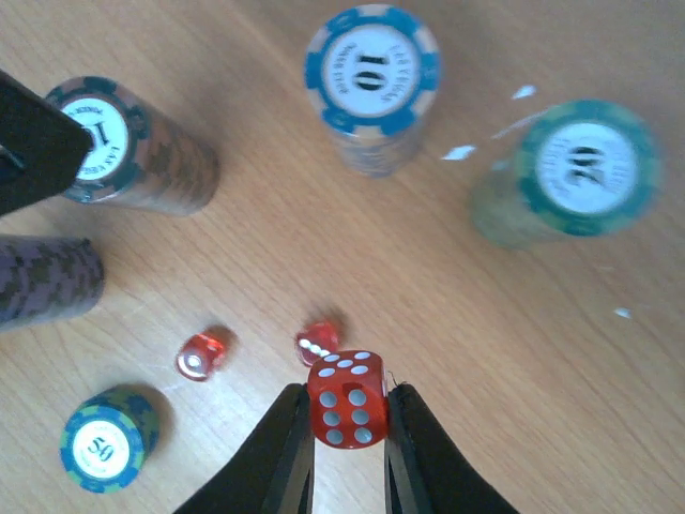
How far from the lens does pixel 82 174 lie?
130 mm

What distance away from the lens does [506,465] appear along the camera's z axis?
0.612 feet

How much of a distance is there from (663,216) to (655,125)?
40 millimetres

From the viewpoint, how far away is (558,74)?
0.600 feet

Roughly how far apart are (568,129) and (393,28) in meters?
0.058

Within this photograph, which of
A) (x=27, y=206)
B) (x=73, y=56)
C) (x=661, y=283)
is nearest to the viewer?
(x=27, y=206)

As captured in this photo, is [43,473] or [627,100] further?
[43,473]

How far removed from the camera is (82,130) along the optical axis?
0.086 m

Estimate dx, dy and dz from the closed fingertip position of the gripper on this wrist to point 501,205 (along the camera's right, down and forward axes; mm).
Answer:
(52, -51, 45)

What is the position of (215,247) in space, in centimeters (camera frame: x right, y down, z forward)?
(-6.0, -0.4, 19.6)

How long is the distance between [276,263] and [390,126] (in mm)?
94

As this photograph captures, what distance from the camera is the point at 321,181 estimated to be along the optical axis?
7.55 inches

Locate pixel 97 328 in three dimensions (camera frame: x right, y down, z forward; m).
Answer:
(-0.119, 0.035, 0.201)

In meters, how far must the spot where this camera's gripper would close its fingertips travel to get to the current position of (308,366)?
0.092

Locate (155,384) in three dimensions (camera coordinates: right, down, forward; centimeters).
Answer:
(-9.0, 6.1, 19.9)

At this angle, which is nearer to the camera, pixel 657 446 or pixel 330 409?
pixel 330 409

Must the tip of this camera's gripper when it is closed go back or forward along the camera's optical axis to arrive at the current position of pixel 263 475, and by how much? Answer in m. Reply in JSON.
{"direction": "back", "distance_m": 0.040}

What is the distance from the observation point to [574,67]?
182 millimetres

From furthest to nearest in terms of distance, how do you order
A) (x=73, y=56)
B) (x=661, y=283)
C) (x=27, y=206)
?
1. (x=73, y=56)
2. (x=661, y=283)
3. (x=27, y=206)

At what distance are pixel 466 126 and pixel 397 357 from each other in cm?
10.8

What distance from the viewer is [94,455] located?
7.25 inches

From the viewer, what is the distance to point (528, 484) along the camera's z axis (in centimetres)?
18.6

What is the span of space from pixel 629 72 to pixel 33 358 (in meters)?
0.307

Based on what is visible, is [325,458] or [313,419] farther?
[325,458]

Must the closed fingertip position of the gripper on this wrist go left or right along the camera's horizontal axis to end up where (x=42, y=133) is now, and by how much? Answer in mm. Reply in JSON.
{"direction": "left", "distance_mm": 58}

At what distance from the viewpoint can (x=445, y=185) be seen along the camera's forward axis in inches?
7.38

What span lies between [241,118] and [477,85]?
10.8cm
